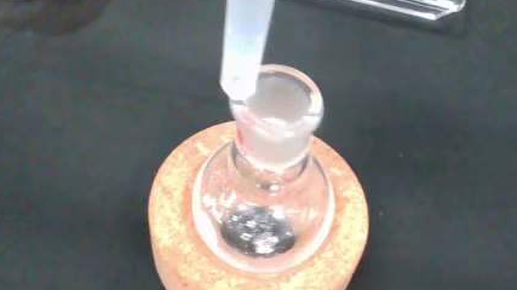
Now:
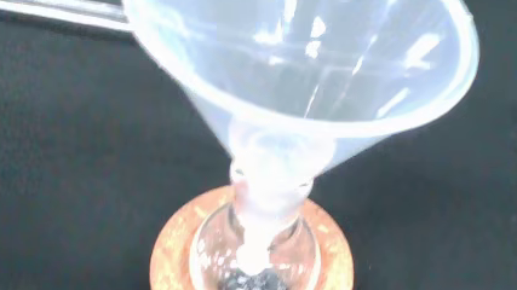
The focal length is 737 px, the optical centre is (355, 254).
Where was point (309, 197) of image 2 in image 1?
[318, 136]
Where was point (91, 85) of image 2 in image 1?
[79, 6]
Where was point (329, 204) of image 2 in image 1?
[341, 146]
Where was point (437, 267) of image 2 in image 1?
[451, 215]
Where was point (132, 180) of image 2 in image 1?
[126, 112]
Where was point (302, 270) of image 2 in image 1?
[313, 215]
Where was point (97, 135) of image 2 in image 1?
[87, 62]
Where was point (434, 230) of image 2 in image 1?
[448, 175]
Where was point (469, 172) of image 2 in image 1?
[485, 114]
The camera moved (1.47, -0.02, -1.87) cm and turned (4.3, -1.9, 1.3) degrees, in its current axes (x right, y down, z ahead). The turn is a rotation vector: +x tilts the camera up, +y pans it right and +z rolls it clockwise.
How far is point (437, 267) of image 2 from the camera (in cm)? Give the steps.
Same point in image 1: (451, 215)
Lens distortion: small
Without the rotation = (451, 215) rotated by (-4.3, 1.9, -1.3) degrees = (476, 268)
Shift in x = 476 - 437 = 39 px
Pixels from centre = 476 - 355 = 121 px
Depth = (focal length * move right - pixels from centre * move ahead) / shift = (737 * 1.47 - 121 * (-1.87)) / 39 = (1083.39 - (-226.27)) / 39 = 1309.66 / 39 = 33.6 cm
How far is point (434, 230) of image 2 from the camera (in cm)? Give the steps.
Same point in image 1: (448, 175)
Lens distortion: small
Without the rotation = (448, 175) rotated by (-4.3, 1.9, -1.3) degrees = (471, 228)
Shift in x = 471 - 434 = 37 px
Pixels from centre = 471 - 355 = 116 px
Depth = (focal length * move right - pixels from centre * move ahead) / shift = (737 * 1.47 - 116 * (-1.87)) / 37 = (1083.39 - (-216.92)) / 37 = 1300.31 / 37 = 35.1 cm
